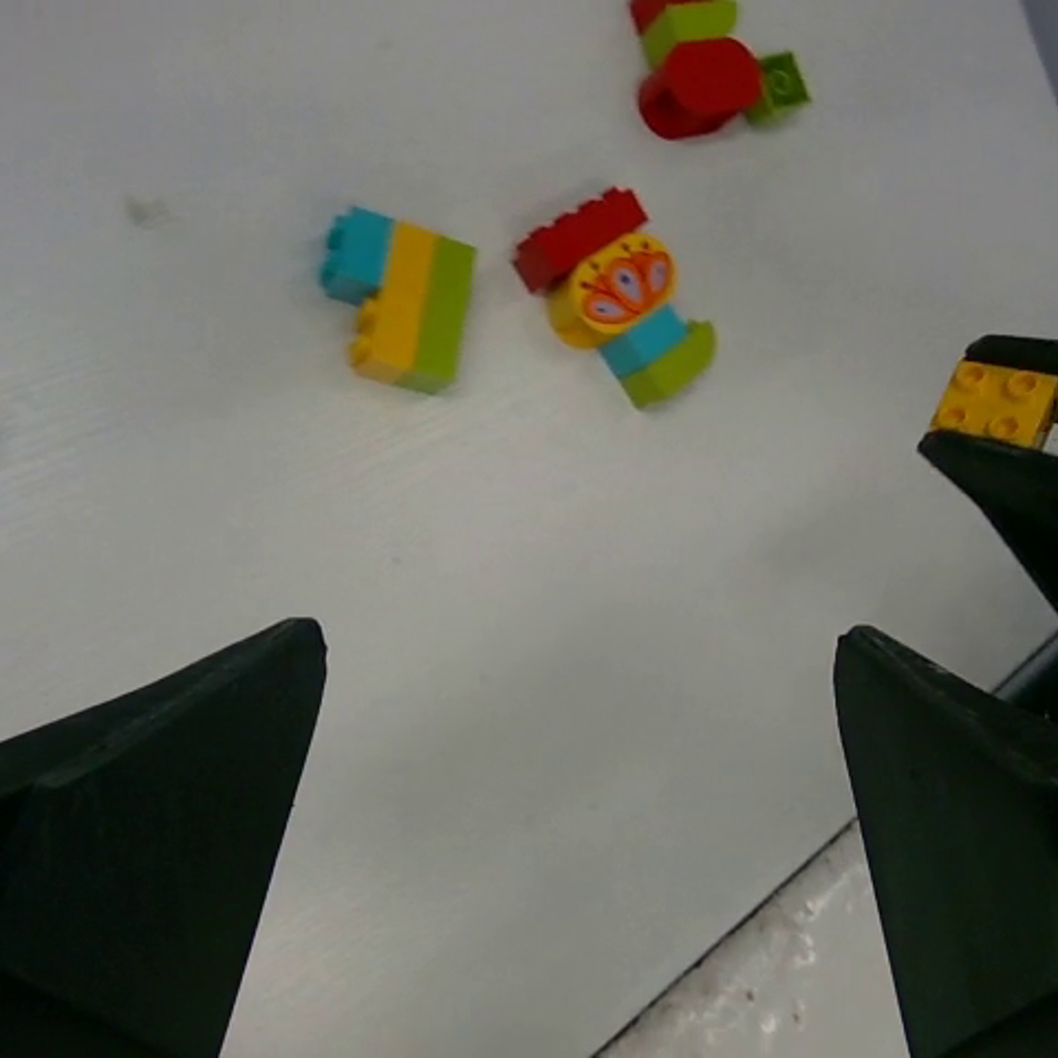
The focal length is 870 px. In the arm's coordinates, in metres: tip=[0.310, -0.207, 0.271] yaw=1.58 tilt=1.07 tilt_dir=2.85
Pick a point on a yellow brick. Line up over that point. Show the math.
Yellow brick: at (992, 402)
Where the gripper would land: (315, 638)
Error right in the image: about 0.161 m
Error up in the image: about 0.074 m
Image right, in the arm's axes = (cos(yaw), sin(yaw)) = (cos(1.58), sin(1.58)) = (-0.009, 1.000)
Image up, in the arm's axes = (-sin(yaw), cos(yaw)) = (-1.000, -0.009)
Move = error right * image right + error up * image up = 0.161 * (-0.009, 1.000) + 0.074 * (-1.000, -0.009) = (-0.075, 0.160) m
New position = tip + move = (0.310, -0.207) + (-0.075, 0.160) = (0.235, -0.047) m
Length of the move = sqrt((-0.075)^2 + 0.160^2) = 0.177 m
Lined up before moving (within 0.02 m)? 0.177 >= 0.02, so no
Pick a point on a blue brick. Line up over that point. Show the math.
Blue brick: at (360, 236)
Where the gripper would land: (315, 638)
Error right in the image: about 0.005 m
Error up in the image: about 0.168 m
Image right, in the arm's axes = (cos(yaw), sin(yaw)) = (cos(1.58), sin(1.58)) = (-0.009, 1.000)
Image up, in the arm's axes = (-sin(yaw), cos(yaw)) = (-1.000, -0.009)
Move = error right * image right + error up * image up = 0.005 * (-0.009, 1.000) + 0.168 * (-1.000, -0.009) = (-0.168, 0.003) m
New position = tip + move = (0.310, -0.207) + (-0.168, 0.003) = (0.142, -0.204) m
Length of the move = sqrt((-0.168)^2 + 0.003^2) = 0.168 m
Lined up before moving (within 0.02 m)? 0.168 >= 0.02, so no
